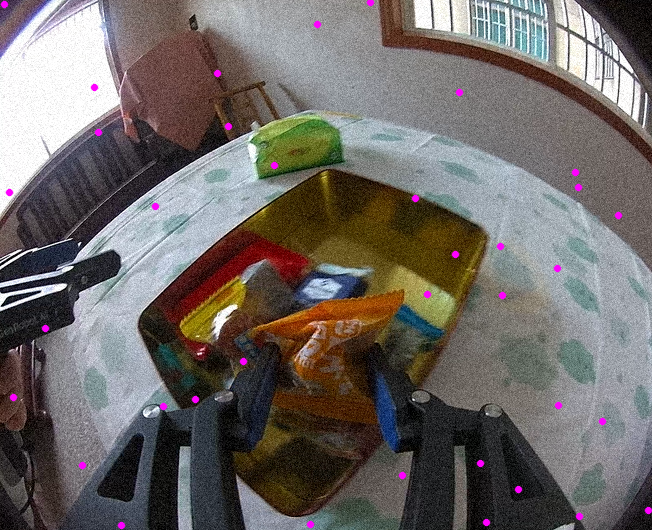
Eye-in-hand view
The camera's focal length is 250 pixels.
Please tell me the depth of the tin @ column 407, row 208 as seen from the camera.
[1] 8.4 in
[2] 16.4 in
[1]
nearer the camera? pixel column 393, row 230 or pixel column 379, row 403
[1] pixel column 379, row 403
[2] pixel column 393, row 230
[1]
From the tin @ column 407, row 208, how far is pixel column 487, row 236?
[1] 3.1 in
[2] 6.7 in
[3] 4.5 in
[1]
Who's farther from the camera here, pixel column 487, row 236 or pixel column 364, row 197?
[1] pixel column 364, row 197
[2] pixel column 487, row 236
[1]
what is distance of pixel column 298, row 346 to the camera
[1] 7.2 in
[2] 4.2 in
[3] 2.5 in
[2]
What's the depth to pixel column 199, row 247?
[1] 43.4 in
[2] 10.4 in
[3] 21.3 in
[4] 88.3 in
[2]
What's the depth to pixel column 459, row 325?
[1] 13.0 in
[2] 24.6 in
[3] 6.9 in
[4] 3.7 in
[3]
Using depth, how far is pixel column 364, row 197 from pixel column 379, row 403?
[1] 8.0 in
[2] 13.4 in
[1]
